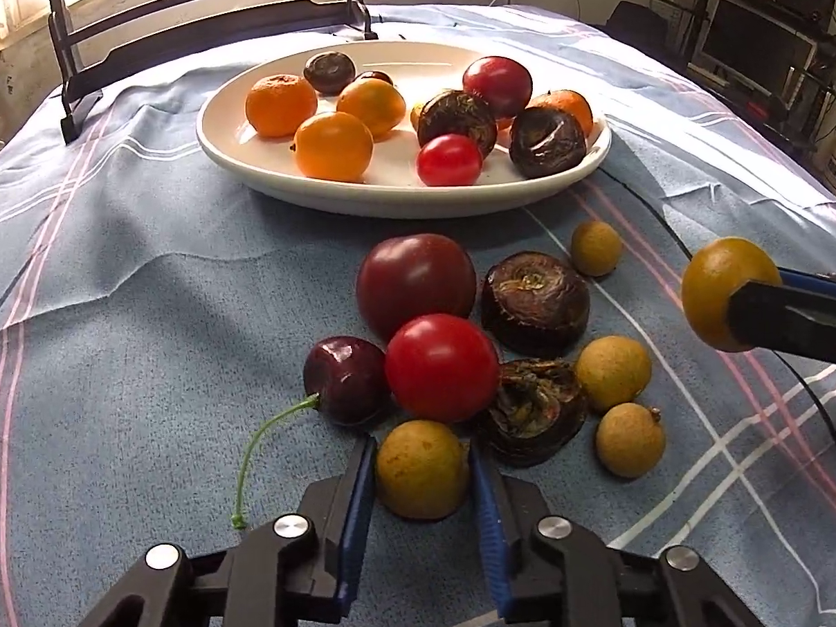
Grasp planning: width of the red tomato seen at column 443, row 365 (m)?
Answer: 0.03 m
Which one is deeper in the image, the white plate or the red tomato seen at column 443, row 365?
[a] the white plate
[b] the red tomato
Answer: a
